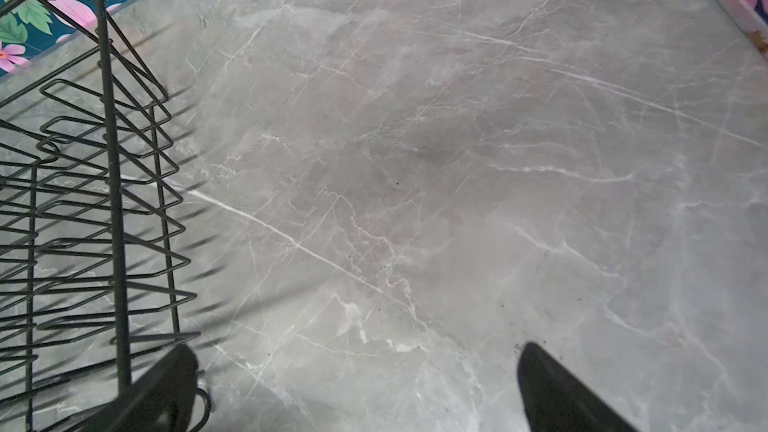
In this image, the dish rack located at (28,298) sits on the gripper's left.
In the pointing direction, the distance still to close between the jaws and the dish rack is 162 millimetres.
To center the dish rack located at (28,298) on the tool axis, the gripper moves 305 millimetres to the left and 146 millimetres down.
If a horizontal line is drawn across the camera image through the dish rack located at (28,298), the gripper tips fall below it.
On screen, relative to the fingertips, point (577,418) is lower.
